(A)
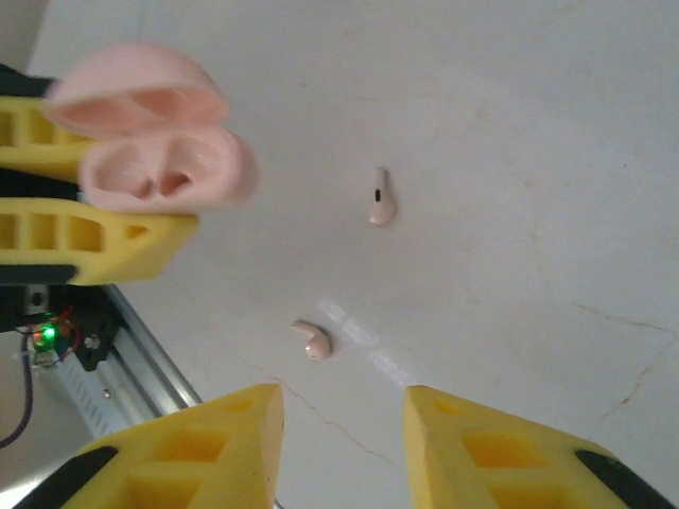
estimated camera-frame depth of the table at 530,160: 8.0 inches
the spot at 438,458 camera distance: 2.5 inches
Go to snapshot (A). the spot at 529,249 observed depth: 7.9 inches
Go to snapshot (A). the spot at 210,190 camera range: 4.1 inches
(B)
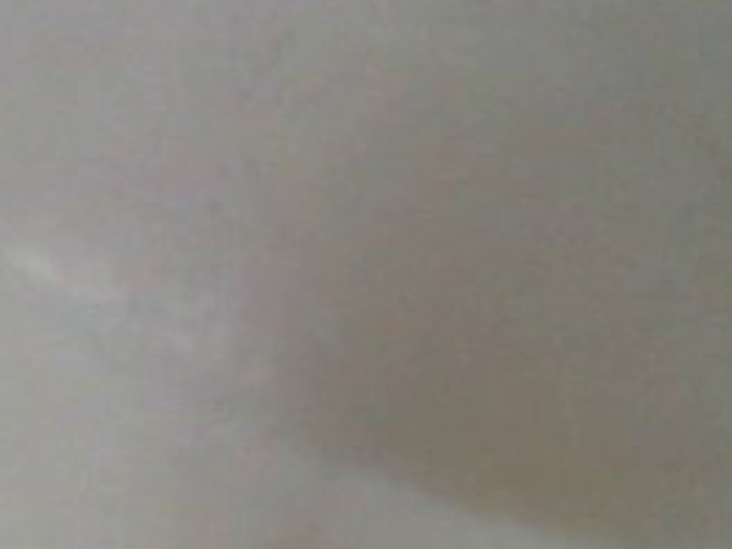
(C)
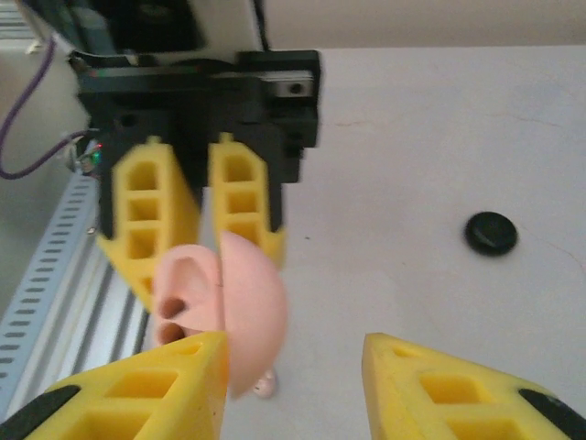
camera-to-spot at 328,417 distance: 10.7 inches
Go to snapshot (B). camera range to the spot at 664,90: 3.6 inches
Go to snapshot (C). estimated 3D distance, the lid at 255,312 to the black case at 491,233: 12.9 inches
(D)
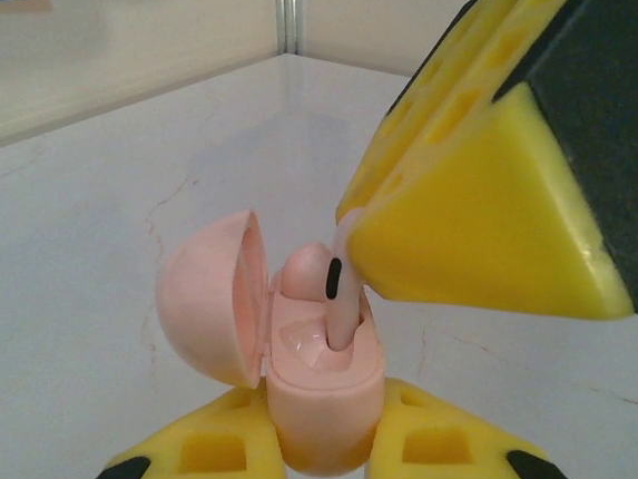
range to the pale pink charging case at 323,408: 2.6 inches
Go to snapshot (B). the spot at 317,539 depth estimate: 4.5 inches
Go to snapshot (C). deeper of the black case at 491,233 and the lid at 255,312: the black case
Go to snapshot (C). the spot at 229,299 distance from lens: 3.8 inches
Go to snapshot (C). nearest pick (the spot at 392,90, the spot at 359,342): the spot at 359,342
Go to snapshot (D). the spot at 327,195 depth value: 15.2 inches
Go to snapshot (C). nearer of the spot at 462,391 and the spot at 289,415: the spot at 462,391
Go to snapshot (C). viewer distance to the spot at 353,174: 16.7 inches
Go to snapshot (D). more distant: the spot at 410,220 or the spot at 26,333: the spot at 26,333
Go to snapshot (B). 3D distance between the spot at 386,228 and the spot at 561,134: 0.7 inches
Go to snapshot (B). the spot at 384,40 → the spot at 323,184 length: 0.6 inches
